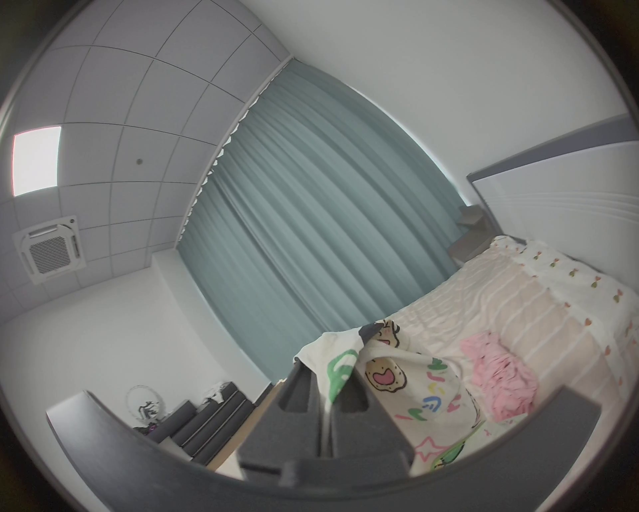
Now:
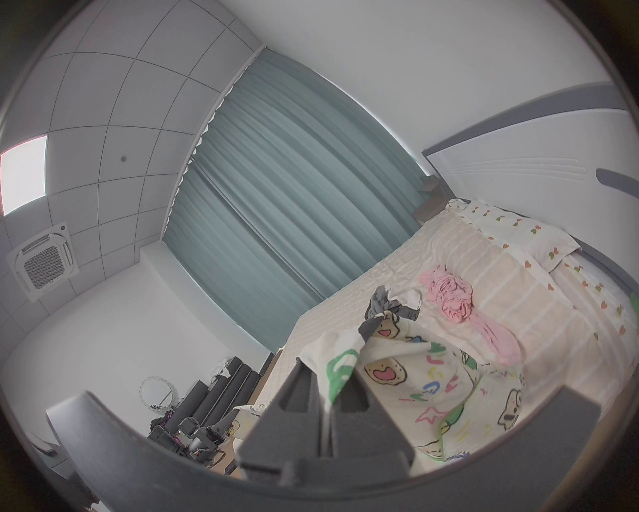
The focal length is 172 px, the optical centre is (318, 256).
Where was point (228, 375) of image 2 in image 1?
[220, 400]
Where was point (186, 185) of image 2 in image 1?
[204, 196]
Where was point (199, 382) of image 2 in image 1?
[187, 402]
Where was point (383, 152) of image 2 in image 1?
[418, 176]
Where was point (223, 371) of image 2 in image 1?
[215, 395]
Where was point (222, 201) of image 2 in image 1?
[236, 217]
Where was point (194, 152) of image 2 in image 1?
[214, 163]
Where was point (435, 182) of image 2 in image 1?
[480, 213]
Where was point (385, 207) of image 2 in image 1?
[417, 241]
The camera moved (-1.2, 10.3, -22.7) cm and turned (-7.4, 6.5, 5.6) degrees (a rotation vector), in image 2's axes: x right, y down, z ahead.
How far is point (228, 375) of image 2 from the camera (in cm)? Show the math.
Same point in image 1: (220, 400)
Lens distortion: too large to triangulate
Estimated depth ≈ 202.3 cm
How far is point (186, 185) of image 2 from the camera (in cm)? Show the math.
Same point in image 1: (204, 196)
Lens distortion: too large to triangulate
Estimated depth ≈ 195.2 cm
